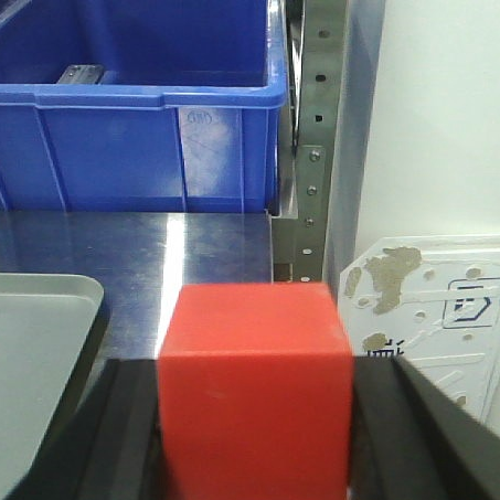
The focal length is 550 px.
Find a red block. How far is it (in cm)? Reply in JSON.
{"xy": [255, 361], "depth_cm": 9.3}
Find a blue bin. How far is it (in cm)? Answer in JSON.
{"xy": [173, 131], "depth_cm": 54.1}
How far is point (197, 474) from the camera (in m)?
0.098
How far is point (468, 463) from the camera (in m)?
0.073
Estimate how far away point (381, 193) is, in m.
0.818
